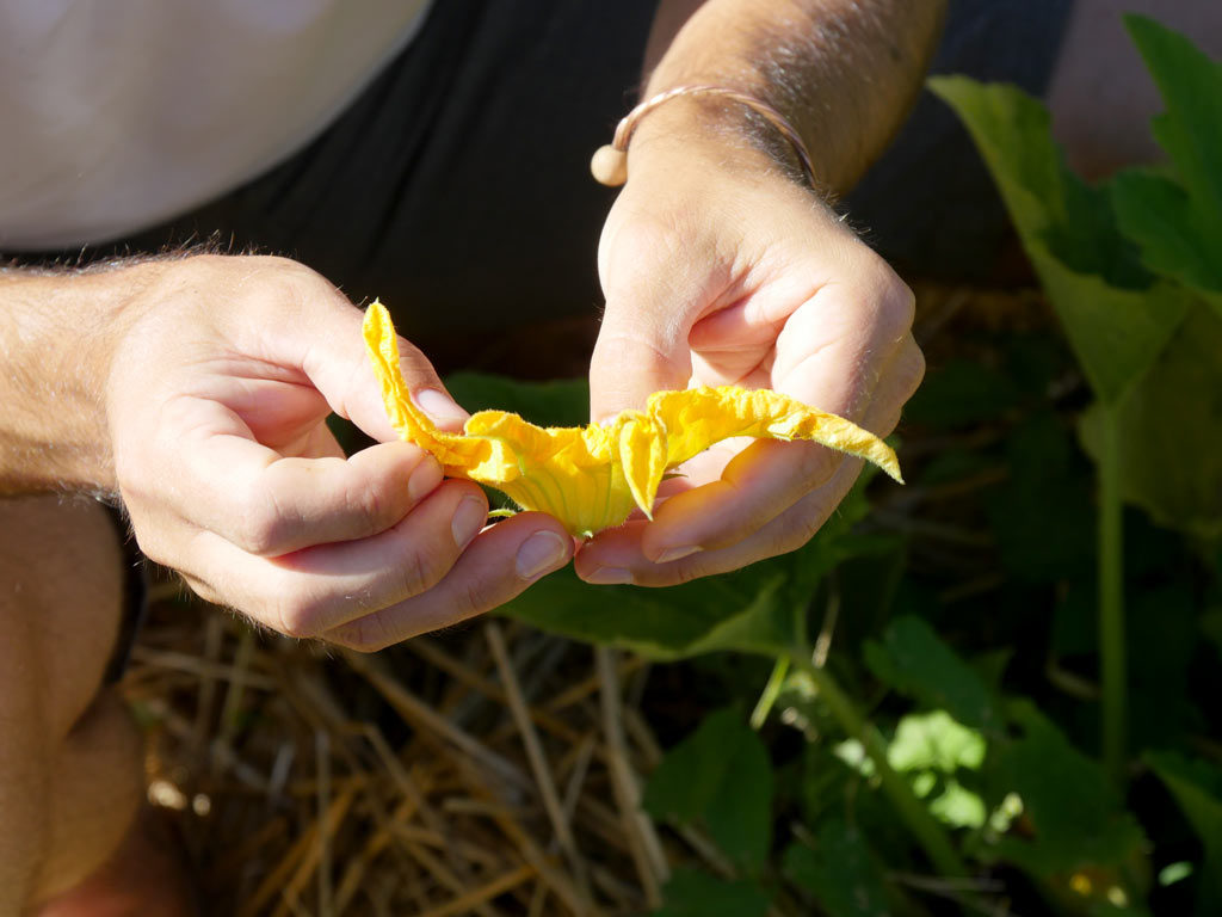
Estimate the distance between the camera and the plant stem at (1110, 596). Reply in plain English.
Close to 72.7 cm.
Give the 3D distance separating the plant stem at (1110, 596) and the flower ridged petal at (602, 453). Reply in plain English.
They're about 32.4 cm apart.
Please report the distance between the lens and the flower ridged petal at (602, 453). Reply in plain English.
About 47.5 cm from the camera.
